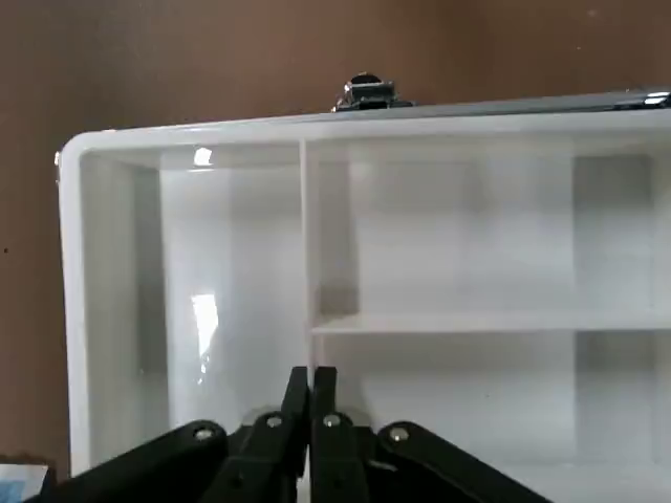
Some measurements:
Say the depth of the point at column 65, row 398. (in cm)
27.4 centimeters from the camera.

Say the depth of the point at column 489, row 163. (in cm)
18.1 centimeters from the camera.

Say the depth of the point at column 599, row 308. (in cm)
18.6 centimeters from the camera.

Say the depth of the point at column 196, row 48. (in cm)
27.6 centimeters from the camera.

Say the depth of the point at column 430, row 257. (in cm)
18.5 centimeters from the camera.

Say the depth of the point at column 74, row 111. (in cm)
27.6 centimeters from the camera.

